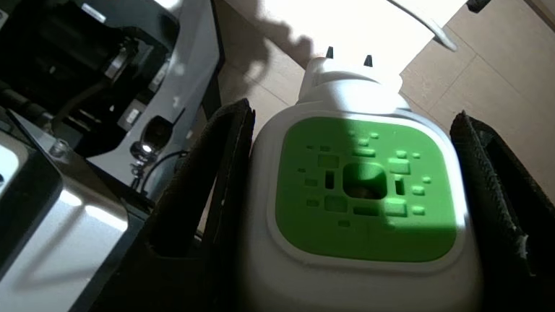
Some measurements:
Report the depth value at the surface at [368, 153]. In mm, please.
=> 85 mm
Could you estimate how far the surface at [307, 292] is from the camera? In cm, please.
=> 7.3 cm
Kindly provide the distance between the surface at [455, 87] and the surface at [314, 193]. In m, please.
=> 1.189 m
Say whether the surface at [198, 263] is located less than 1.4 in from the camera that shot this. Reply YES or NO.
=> NO
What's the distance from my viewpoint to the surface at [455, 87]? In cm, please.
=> 116.5 cm
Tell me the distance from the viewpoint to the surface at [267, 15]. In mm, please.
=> 370 mm
